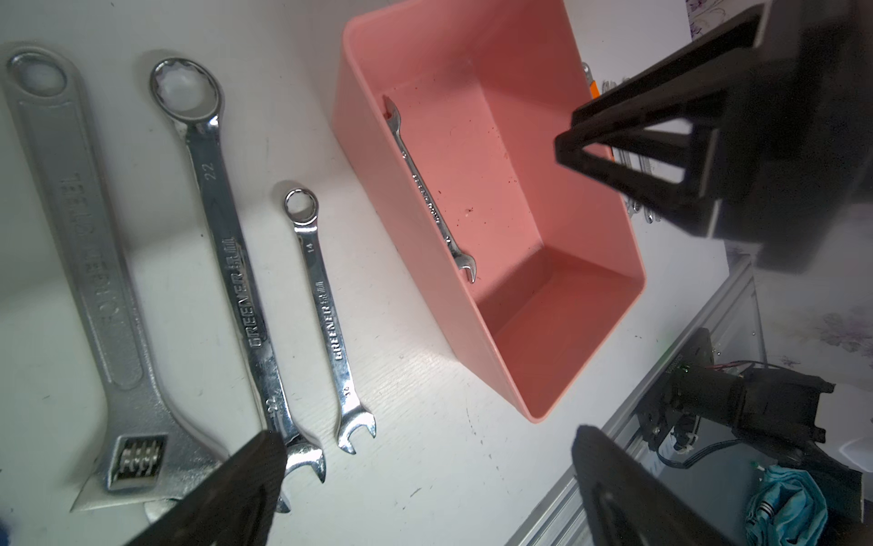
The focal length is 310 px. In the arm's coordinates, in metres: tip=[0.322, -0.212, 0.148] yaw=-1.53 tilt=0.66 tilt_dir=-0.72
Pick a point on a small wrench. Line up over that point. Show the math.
Small wrench: pixel (356, 417)
Where the gripper would land: (341, 346)
Gap right in the image ≈ 0.010 m
Gap up in the image ≈ -0.049 m
Image right, in the arm's axes = (cos(yaw), sin(yaw)) = (cos(-1.53), sin(-1.53)) = (0.041, -0.999)
Image up, in the arm's axes = (-sin(yaw), cos(yaw)) = (0.999, 0.041)
Move = gap right * image right + gap up * image up = 0.010 * (0.041, -0.999) + (-0.049) * (0.999, 0.041) = (-0.049, -0.012) m
Target = tip + move = (0.322, -0.212) + (-0.049, -0.012) = (0.273, -0.224) m
Distance to move = sqrt((-0.049)^2 + (-0.012)^2) = 0.050 m
Lined up before moving (within 0.02 m)? 0.050 >= 0.02, so no
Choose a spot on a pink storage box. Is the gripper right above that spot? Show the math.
Pink storage box: pixel (477, 65)
Where the gripper would land: (341, 346)
Gap right in the image ≈ 0.112 m
Gap up in the image ≈ 0.211 m
Image right, in the arm's axes = (cos(yaw), sin(yaw)) = (cos(-1.53), sin(-1.53)) = (0.041, -0.999)
Image up, in the arm's axes = (-sin(yaw), cos(yaw)) = (0.999, 0.041)
Move = gap right * image right + gap up * image up = 0.112 * (0.041, -0.999) + 0.211 * (0.999, 0.041) = (0.215, -0.103) m
Target = tip + move = (0.322, -0.212) + (0.215, -0.103) = (0.537, -0.315) m
Distance to move = sqrt(0.215^2 + (-0.103)^2) = 0.238 m
Lined up (within 0.02 m)? 0.238 >= 0.02, so no
